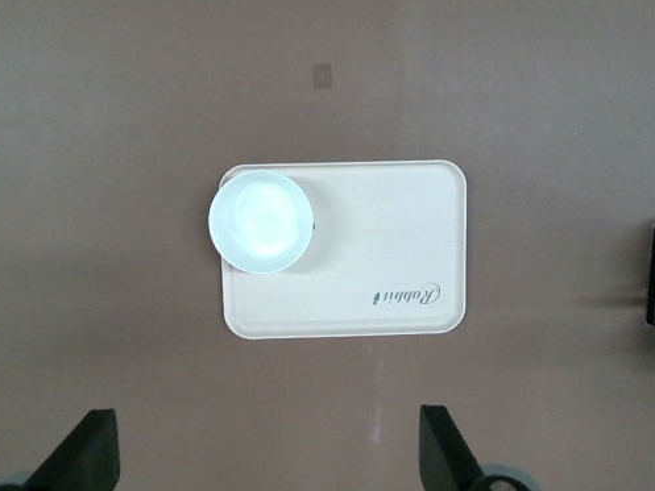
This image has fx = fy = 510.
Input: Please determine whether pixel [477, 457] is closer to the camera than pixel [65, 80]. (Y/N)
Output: N
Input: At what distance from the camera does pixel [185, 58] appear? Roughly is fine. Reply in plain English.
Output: I'd estimate 60 centimeters.
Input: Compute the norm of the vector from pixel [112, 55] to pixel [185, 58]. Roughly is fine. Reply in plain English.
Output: That's roughly 9 centimeters.
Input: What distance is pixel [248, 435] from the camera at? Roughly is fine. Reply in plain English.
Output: It's roughly 67 centimeters from the lens.
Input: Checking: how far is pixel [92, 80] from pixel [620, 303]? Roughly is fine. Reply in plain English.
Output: Just about 72 centimeters.
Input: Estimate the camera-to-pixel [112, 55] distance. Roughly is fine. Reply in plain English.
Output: The depth is 59 centimeters.
